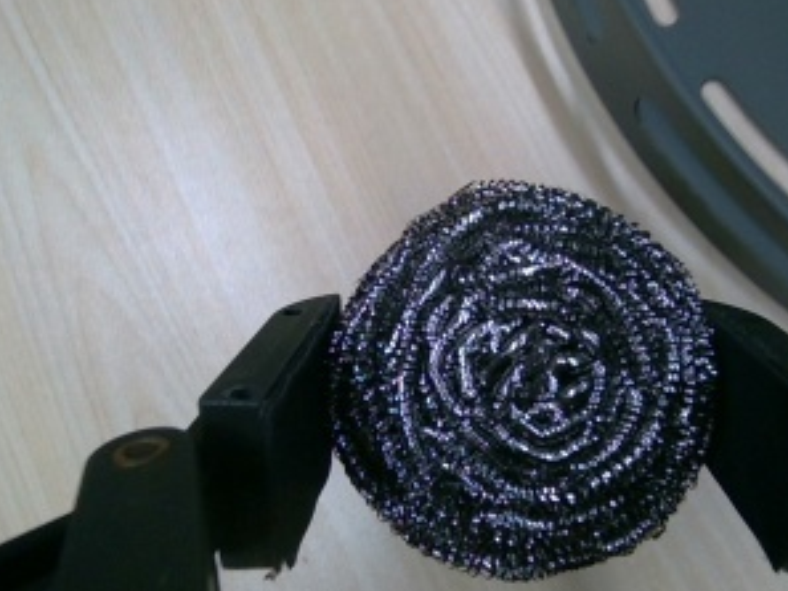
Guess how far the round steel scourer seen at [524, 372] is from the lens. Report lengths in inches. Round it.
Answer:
I'd estimate 3 inches.
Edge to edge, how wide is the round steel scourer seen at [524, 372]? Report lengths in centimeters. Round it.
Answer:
Roughly 5 centimeters.
